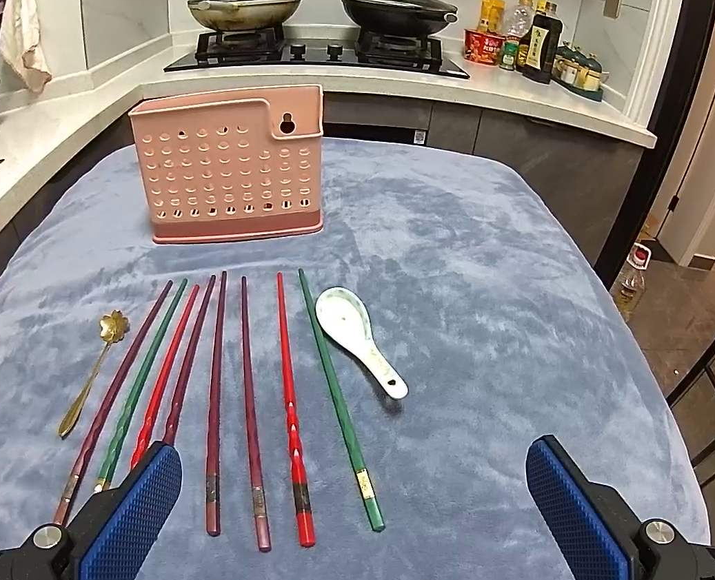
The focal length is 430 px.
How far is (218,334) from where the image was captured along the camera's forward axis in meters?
0.330

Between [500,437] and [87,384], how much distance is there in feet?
1.034

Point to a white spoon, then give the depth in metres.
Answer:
[357, 335], 0.330 metres

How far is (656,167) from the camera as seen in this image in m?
1.014

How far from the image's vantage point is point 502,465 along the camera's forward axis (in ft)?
0.847

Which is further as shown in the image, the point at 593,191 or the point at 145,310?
the point at 593,191

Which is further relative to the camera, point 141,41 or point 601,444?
point 141,41

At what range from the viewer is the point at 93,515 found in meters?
0.068

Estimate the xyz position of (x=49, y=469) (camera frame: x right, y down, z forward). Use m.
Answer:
(-0.218, 0.121, 0.223)

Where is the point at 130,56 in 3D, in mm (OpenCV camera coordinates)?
(-636, -681, 958)

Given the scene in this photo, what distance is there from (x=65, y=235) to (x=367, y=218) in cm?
37.2

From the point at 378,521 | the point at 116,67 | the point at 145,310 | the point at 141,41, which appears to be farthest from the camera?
the point at 141,41

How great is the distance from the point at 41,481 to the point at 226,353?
17.7 cm

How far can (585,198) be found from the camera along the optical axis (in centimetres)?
108.7

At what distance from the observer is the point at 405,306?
0.367 metres

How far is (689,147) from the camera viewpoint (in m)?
1.779

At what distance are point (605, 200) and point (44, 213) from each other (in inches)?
53.03

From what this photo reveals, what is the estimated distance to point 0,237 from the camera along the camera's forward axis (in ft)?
1.422
